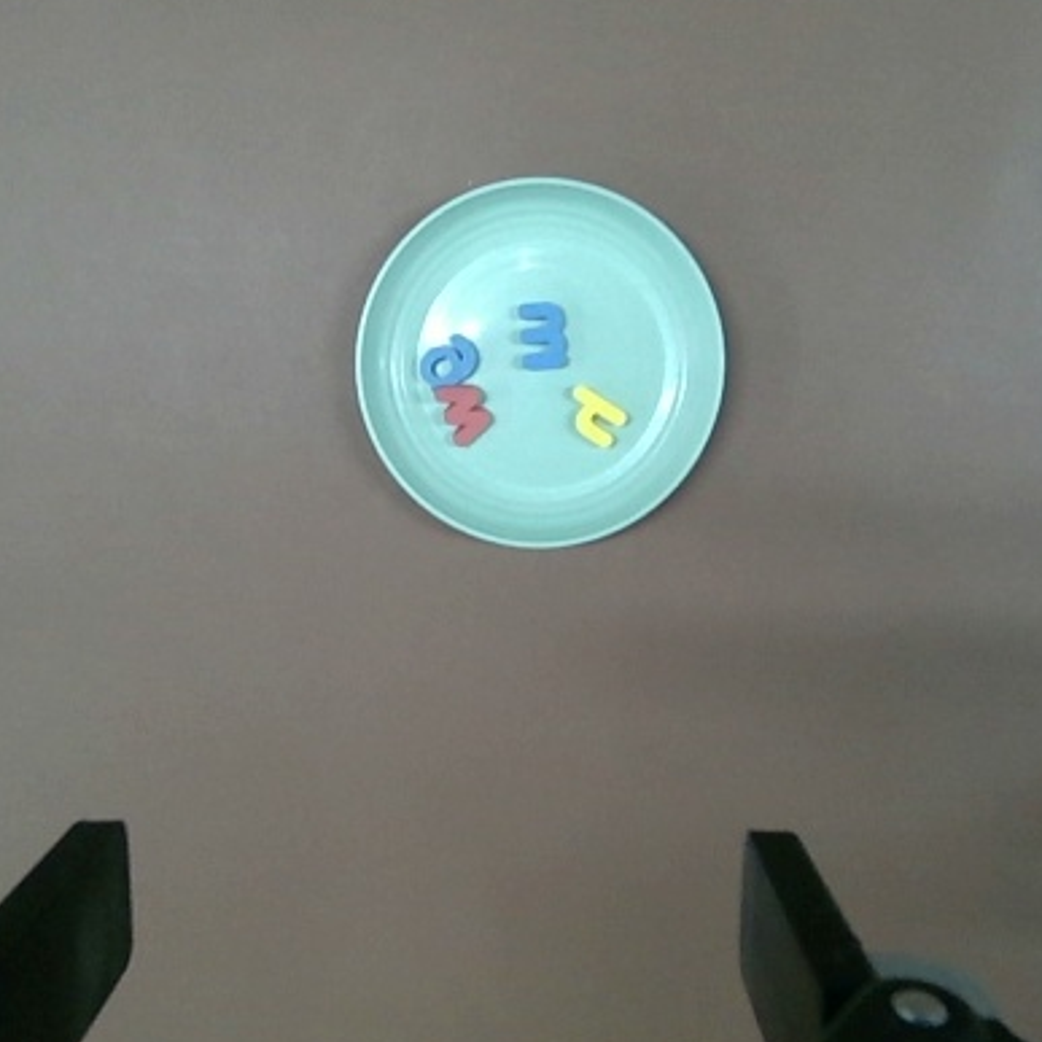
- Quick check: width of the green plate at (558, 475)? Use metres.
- 0.199 m.
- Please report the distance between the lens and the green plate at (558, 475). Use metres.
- 0.592 m.
